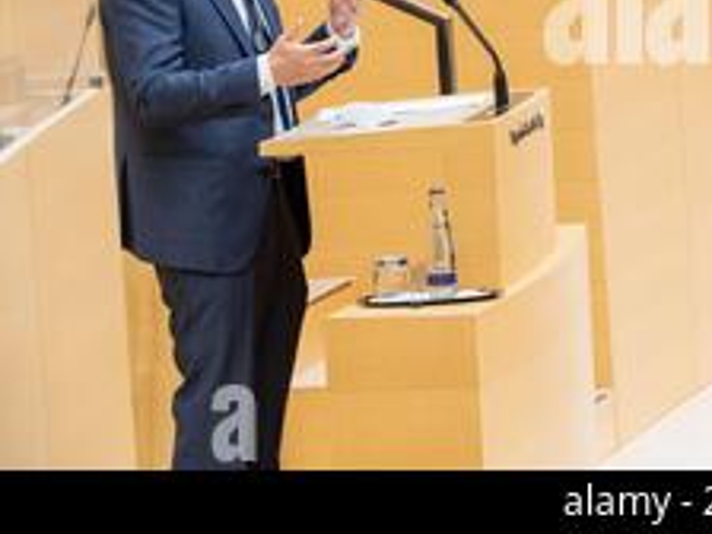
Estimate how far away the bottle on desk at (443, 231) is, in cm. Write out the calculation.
Endpoints: (441, 186), (441, 290)
Actual size: about 20.1 cm
Size in the image = 290 - 186 = 104 px
Focal length: about 5530 px
Distance from the camera = focal length * actual size / size in the image = 5530 * 20.1 / 104 = 1068.8 cm
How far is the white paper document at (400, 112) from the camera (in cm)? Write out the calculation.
Endpoints: (309, 120), (493, 105)
Actual size: about 36.7 cm
Size in the image = sqrt((493 - 309)^2 + (120 - 105)^2) = 185 px
Distance from the camera = focal length * actual size / size in the image = 5530 * 36.7 / 185 = 1097.0 cm
